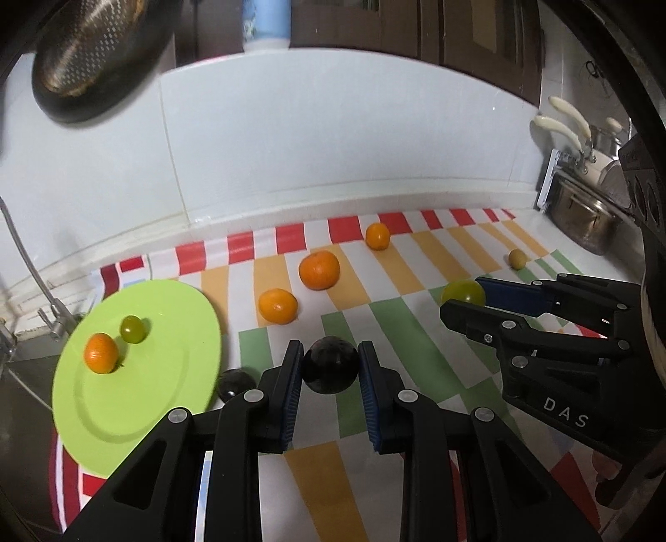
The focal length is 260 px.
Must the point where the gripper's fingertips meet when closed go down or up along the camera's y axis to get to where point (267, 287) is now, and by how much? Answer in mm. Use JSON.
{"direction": "up", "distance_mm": 31}

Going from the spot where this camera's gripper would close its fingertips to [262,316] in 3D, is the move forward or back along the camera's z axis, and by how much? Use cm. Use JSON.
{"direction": "forward", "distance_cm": 9.2}

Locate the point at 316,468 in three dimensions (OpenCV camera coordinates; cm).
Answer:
(-0.9, 12.1, 13.7)

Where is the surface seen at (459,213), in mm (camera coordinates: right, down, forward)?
(219, -119, 384)

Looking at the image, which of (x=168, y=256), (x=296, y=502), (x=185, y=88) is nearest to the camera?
(x=296, y=502)

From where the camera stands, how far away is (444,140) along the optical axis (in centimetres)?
32.3

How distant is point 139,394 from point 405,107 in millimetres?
444

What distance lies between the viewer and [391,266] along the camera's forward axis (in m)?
0.293

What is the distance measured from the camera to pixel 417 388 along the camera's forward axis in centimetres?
17.9

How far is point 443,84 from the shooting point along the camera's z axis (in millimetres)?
258

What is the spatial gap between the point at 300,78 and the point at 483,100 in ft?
0.987

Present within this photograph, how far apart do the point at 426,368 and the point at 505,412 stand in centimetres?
8.2

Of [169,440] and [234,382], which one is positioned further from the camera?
[234,382]

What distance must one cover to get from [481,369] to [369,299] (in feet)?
0.422

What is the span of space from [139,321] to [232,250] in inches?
5.84

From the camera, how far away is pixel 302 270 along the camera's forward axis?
0.826 feet

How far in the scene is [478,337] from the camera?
11.7cm

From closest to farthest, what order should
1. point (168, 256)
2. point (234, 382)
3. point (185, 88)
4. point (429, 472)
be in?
point (429, 472), point (234, 382), point (185, 88), point (168, 256)

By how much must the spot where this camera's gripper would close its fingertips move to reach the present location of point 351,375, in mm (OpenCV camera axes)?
(10, 7, -18)

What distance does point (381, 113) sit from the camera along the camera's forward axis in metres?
0.277

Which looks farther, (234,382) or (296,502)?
(234,382)

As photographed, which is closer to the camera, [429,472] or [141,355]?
[429,472]

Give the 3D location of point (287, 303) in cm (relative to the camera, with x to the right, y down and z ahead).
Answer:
(-3.7, 1.7, 22.0)

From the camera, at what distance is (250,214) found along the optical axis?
309mm

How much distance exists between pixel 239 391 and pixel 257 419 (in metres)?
0.099

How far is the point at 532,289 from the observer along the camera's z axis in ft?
0.379

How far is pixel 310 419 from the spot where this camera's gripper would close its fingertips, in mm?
72
